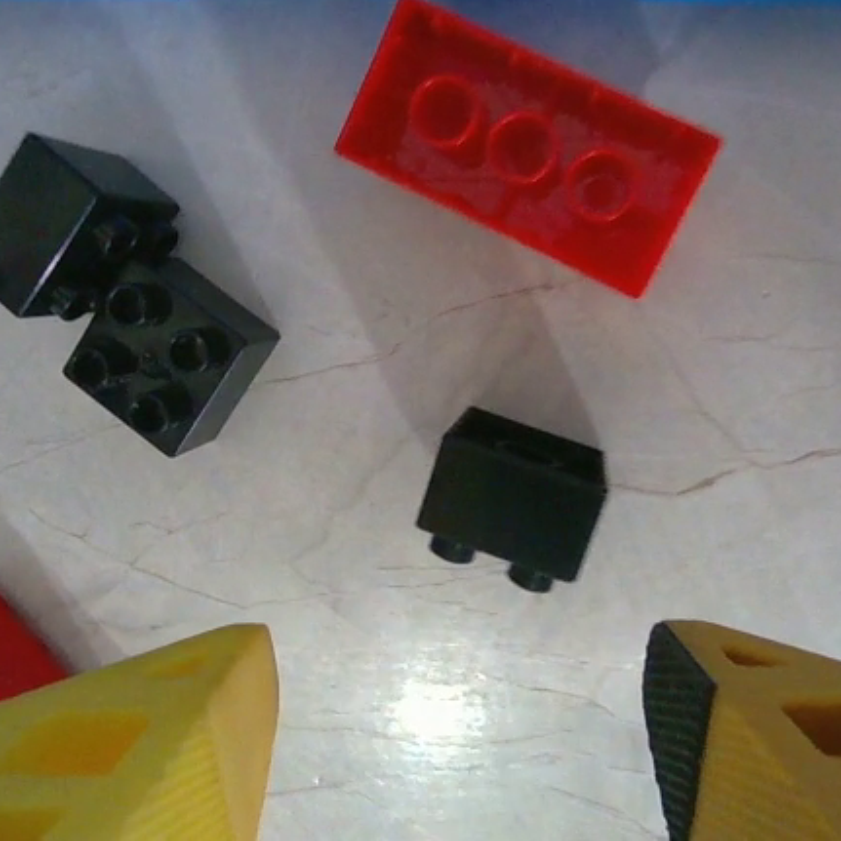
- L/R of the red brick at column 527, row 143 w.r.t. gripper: right
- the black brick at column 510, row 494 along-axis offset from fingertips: 4.7 cm
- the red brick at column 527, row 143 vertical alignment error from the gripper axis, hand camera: up 4.8 cm
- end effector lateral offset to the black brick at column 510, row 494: right 0.9 cm
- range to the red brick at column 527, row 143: 14.2 cm
